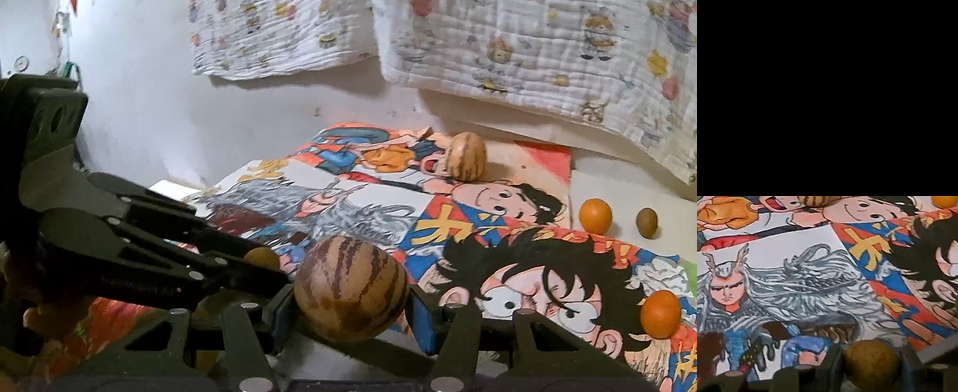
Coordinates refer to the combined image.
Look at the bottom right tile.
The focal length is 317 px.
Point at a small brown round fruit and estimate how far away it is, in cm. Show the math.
Position in the image: (871, 364)
Edge pixels: (870, 339), (874, 389)
Size in the image = √((874 − 870)² + (389 − 339)²) = 50 px
Actual size ≈ 2.4 cm
Distance = focal length × actual size / size in the image = 317 × 2.4 / 50 = 15.2 cm
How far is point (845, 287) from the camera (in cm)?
25.3
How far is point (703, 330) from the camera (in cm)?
19.5
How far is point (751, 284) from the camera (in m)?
0.24
